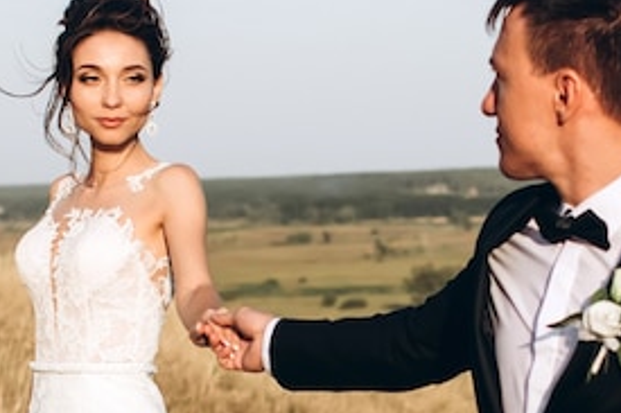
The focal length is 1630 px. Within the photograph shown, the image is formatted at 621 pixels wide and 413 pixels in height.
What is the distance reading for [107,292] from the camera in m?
4.58

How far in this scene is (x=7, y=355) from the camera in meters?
11.9

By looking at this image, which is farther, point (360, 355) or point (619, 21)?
point (360, 355)

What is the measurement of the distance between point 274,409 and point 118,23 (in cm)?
792

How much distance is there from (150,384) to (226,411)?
7.53 metres

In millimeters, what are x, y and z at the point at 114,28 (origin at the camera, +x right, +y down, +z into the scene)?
(-551, -501, 4702)

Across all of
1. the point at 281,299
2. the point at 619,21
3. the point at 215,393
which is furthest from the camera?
the point at 281,299

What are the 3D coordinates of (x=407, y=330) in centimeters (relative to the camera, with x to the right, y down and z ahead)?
(24, 30, 398)

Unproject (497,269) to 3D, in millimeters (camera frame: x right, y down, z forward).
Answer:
(410, 138, 3568)

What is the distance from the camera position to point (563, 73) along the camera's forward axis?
11.2 feet

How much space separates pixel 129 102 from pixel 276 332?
84 cm

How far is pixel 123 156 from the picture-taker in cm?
472

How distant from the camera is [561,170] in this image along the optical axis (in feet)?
11.4

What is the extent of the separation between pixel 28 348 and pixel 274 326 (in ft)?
28.7

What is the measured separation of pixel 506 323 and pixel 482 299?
90 mm

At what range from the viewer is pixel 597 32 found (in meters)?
3.37

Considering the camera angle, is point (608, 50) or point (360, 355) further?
point (360, 355)

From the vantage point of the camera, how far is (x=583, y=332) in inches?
124

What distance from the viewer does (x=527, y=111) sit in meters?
3.47

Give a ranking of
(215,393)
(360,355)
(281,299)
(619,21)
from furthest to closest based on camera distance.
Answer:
(281,299) > (215,393) > (360,355) > (619,21)

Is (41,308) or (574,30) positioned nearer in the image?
(574,30)

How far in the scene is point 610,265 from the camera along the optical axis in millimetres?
3367

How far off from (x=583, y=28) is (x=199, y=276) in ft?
5.21
